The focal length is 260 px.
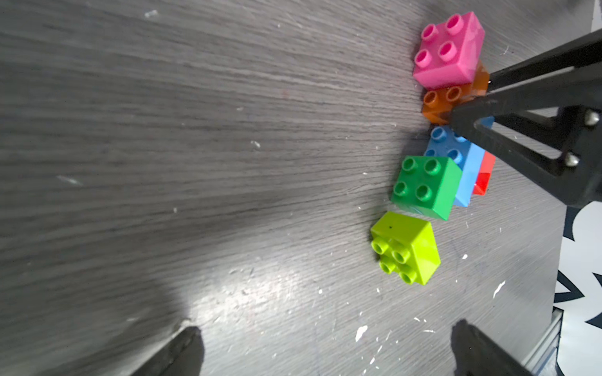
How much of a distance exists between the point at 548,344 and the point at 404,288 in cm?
51.7

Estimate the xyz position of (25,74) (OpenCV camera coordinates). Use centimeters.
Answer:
(-7.4, -2.9, 7.9)

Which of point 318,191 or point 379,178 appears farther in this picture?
point 379,178

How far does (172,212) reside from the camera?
0.102 m

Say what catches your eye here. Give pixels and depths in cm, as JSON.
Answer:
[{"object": "pink brick", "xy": [448, 48], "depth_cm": 14.6}, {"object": "dark green brick", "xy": [424, 186], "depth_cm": 14.7}, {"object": "lime brick", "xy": [410, 239], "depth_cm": 13.8}, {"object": "longer blue brick", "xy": [467, 179], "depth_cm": 15.7}]

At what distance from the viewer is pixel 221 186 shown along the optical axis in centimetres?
11.0

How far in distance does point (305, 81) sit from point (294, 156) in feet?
0.108

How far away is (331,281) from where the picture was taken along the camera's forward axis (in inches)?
5.79

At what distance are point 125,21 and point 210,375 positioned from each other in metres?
0.129

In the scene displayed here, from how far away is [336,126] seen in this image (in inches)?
5.39

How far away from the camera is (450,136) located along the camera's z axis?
165 millimetres

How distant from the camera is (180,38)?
0.097 meters

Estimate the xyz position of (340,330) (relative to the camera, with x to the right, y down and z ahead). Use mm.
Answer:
(25, 81, 155)

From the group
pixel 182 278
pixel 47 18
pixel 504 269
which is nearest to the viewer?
pixel 47 18

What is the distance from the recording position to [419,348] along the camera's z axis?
0.679 feet

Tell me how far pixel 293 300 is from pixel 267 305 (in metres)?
0.014

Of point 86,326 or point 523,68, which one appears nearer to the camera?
point 86,326

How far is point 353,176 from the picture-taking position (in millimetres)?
147
